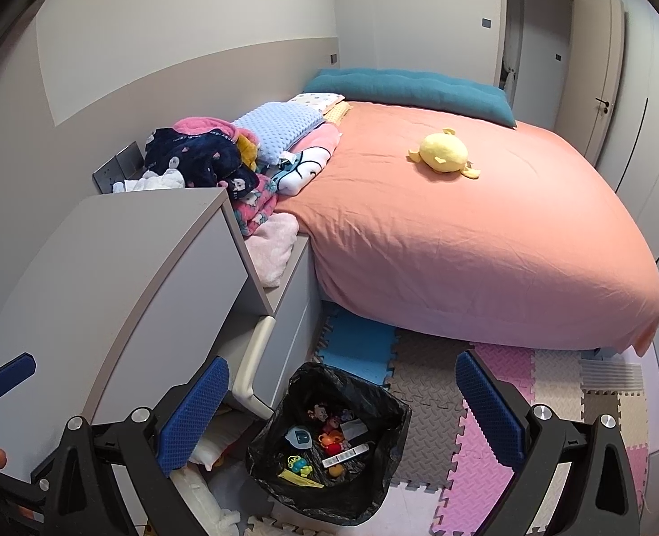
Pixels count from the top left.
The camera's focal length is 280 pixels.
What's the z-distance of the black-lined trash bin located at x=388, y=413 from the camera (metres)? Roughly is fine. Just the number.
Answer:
0.63
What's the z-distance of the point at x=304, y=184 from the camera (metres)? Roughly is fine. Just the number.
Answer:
0.82
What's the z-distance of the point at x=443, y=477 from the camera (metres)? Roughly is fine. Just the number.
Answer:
0.62
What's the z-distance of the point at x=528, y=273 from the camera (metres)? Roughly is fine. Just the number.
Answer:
0.64
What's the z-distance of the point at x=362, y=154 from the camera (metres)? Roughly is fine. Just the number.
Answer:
0.98
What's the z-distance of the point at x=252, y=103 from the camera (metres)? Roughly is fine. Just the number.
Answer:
1.11
